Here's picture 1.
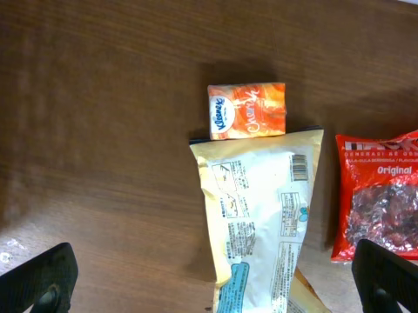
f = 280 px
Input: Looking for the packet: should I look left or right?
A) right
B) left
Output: A
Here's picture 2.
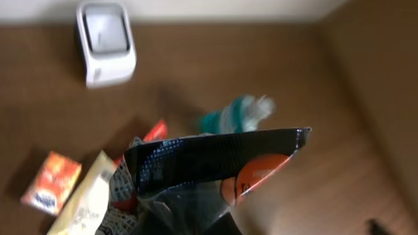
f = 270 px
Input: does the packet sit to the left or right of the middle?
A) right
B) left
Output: B
